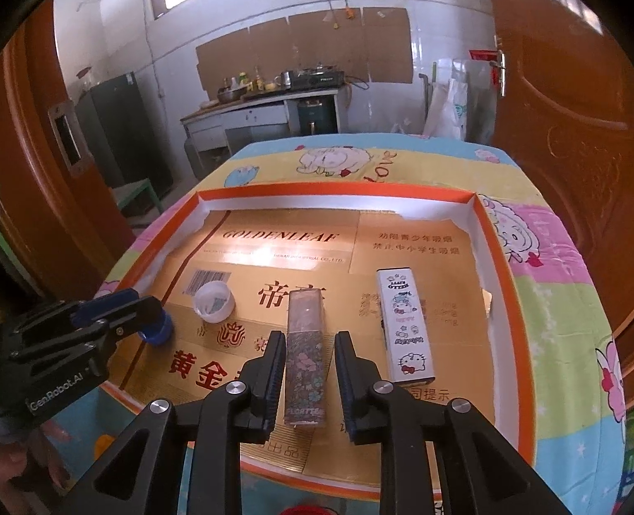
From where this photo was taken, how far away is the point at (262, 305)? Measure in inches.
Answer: 6.9
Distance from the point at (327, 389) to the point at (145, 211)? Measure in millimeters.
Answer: 2636
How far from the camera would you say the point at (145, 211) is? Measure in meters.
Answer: 2.079
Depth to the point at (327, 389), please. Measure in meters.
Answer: 0.129
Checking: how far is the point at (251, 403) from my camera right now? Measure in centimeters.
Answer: 7.0
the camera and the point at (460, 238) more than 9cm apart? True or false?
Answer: True.
